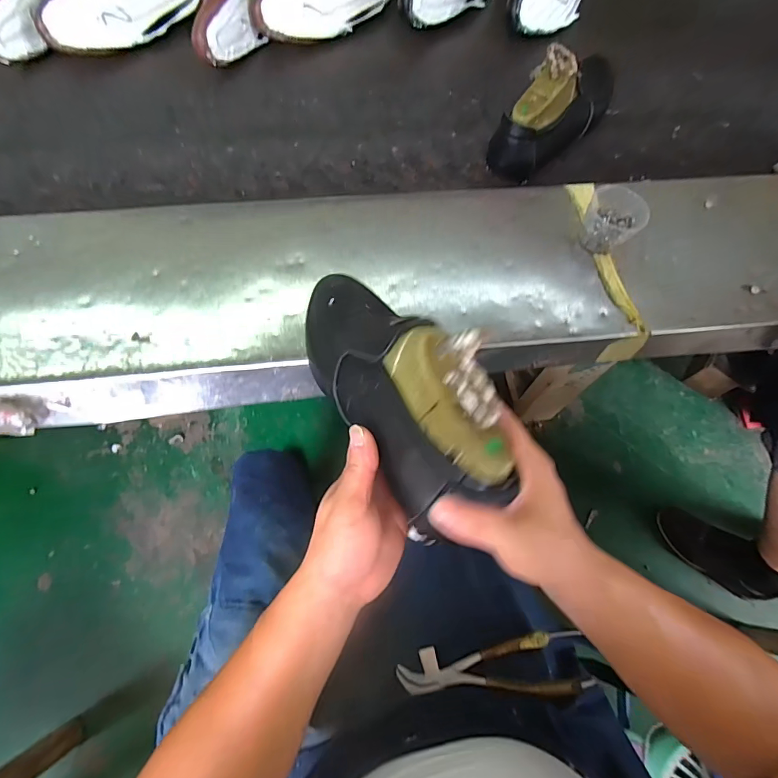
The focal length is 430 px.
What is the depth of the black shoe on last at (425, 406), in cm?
33.9
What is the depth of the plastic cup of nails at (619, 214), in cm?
48.4
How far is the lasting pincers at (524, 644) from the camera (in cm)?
44.5
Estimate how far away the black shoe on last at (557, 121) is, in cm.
57.9
